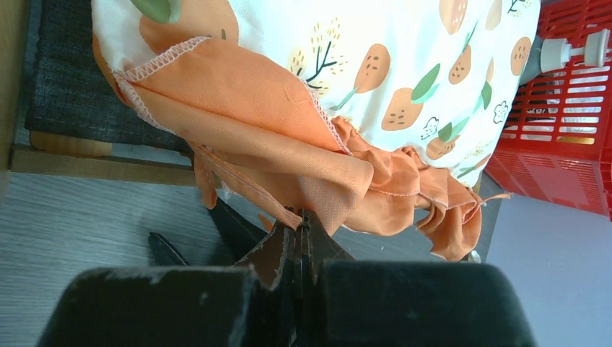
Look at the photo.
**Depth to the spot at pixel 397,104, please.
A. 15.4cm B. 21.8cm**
B.

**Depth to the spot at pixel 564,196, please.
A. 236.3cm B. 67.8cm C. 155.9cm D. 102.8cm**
B.

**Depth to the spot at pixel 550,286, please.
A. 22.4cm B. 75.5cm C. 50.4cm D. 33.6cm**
B.

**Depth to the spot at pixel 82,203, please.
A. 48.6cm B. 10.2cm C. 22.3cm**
C.

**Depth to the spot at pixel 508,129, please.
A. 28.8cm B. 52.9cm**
B.

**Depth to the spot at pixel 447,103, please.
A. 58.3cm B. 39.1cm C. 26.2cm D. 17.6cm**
C.

